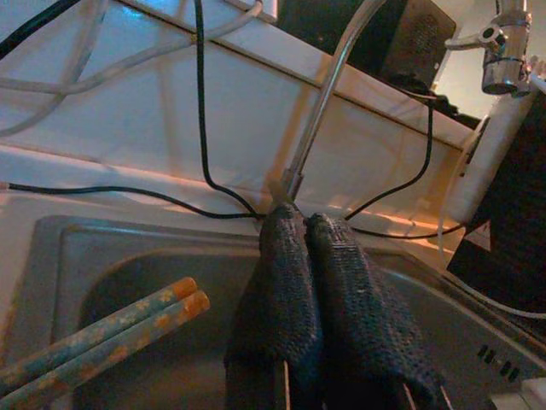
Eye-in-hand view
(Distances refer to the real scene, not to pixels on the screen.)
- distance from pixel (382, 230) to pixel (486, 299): 20.2 cm
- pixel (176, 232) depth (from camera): 37.3 cm
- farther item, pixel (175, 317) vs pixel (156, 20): pixel (156, 20)
